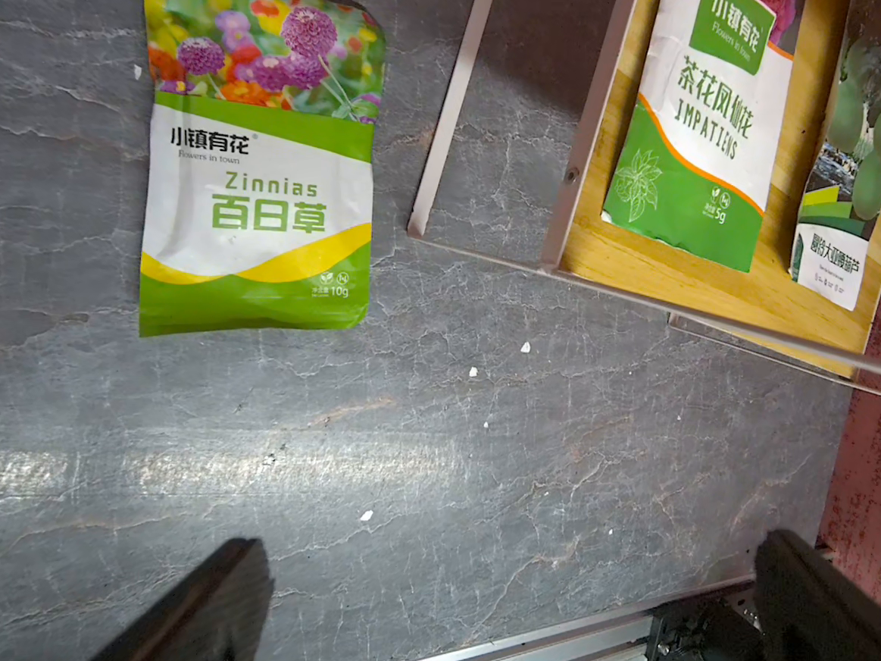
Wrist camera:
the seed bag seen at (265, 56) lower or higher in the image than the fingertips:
Higher.
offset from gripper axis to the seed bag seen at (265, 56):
13.0 centimeters to the left and 6.0 centimeters up.
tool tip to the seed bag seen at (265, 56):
27.0 centimeters.
